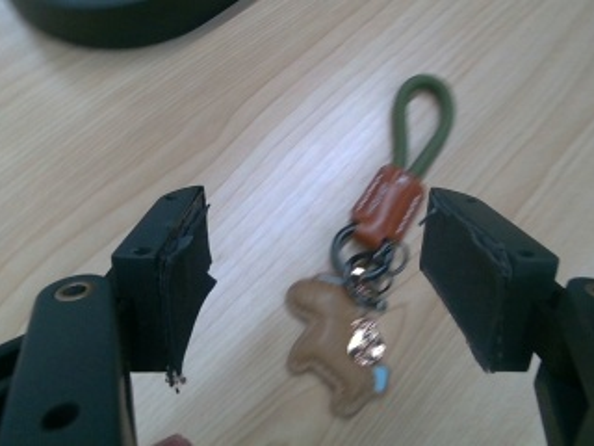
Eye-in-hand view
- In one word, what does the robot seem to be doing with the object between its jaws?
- Grasping
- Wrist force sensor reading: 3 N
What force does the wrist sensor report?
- 3 N
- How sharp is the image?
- The image is a little soft and grainy, with slight blur.
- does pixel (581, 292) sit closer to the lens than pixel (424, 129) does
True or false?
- True
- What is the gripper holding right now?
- Nothing
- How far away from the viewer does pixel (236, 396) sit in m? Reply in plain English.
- 0.166 m.
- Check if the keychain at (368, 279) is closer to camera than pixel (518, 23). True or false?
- True
